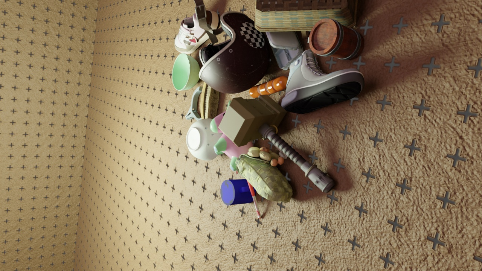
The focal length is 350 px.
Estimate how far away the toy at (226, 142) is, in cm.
109.4
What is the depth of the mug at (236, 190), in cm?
109.1
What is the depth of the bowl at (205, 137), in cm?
122.6
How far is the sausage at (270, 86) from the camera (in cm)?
103.1
